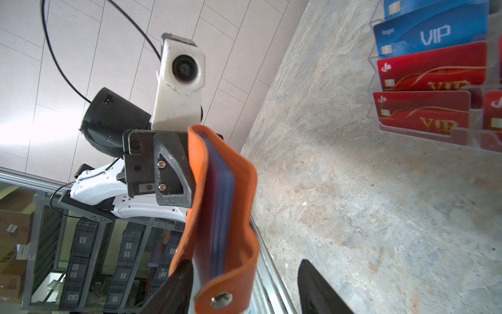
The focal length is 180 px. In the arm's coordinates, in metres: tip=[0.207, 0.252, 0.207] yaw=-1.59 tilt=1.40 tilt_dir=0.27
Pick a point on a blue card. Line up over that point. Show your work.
Blue card: at (448, 23)
Going straight down, the gripper lands at: (240, 270)
Offset right in the picture ≈ 0.156 m
Offset up in the picture ≈ 0.153 m
Picture right, in the arm's axes = (cos(yaw), sin(yaw)) = (cos(-1.59), sin(-1.59)) = (-0.019, -1.000)
Picture up, in the arm's axes = (-sin(yaw), cos(yaw)) = (1.000, -0.019)
Move = offset right * picture right + offset up * picture up = 0.156 * (-0.019, -1.000) + 0.153 * (1.000, -0.019) = (0.150, -0.159) m
Goal = tip + move = (0.207, 0.252) + (0.150, -0.159) = (0.357, 0.093) m
Distance to move = sqrt(0.150^2 + (-0.159)^2) = 0.219 m
Lined up before the move (within 0.02 m)? 0.219 >= 0.02, so no
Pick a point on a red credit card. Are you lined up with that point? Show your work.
Red credit card: at (445, 69)
Going straight down, the gripper lands at: (240, 270)
Offset right in the picture ≈ 0.136 m
Offset up in the picture ≈ 0.139 m
Picture right, in the arm's axes = (cos(yaw), sin(yaw)) = (cos(-1.59), sin(-1.59)) = (-0.019, -1.000)
Picture up, in the arm's axes = (-sin(yaw), cos(yaw)) = (1.000, -0.019)
Move = offset right * picture right + offset up * picture up = 0.136 * (-0.019, -1.000) + 0.139 * (1.000, -0.019) = (0.136, -0.139) m
Goal = tip + move = (0.207, 0.252) + (0.136, -0.139) = (0.343, 0.113) m
Distance to move = sqrt(0.136^2 + (-0.139)^2) = 0.194 m
Lined up (within 0.02 m)? 0.194 >= 0.02, so no
